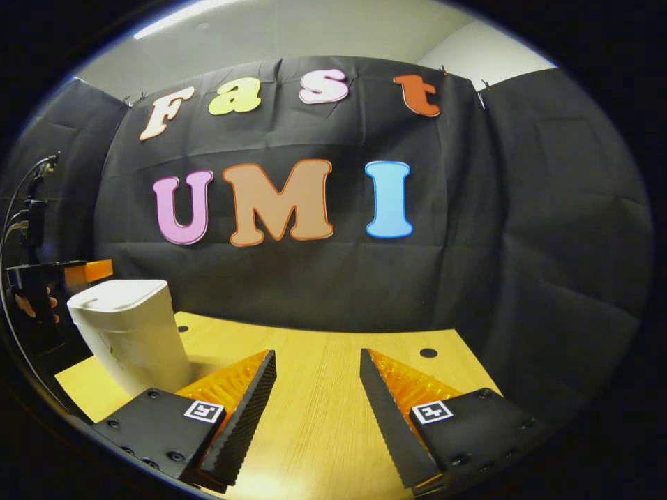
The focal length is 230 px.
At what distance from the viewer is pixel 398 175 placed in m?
0.700

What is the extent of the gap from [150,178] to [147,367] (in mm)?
798

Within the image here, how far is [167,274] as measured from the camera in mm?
742

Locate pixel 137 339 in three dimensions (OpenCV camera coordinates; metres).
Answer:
(-0.329, 0.162, 0.248)

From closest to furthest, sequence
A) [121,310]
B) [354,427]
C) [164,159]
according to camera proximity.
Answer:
[121,310] < [354,427] < [164,159]

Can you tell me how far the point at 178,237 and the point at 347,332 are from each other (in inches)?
29.40

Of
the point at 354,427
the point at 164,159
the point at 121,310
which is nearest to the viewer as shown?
the point at 121,310

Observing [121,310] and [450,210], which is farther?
[450,210]

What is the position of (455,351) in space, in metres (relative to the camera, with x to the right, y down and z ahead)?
(0.392, 0.342, 0.579)

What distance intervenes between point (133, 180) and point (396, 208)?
3.321 ft

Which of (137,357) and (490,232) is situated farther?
(490,232)

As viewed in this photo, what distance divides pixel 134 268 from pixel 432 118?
4.455 ft

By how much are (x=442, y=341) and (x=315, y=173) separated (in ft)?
2.470

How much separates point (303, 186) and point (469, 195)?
0.577 m

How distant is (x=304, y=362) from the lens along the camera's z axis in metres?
0.557

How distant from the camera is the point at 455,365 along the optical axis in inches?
19.76

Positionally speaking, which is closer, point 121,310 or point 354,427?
point 121,310

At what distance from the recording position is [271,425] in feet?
0.998

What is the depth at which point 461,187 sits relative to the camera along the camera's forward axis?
2.273 ft

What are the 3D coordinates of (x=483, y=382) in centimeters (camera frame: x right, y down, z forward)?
(40.2, 36.6, 39.9)

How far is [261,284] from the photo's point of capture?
2.523 ft

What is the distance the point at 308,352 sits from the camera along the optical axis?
0.610 m

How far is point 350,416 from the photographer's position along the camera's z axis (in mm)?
347
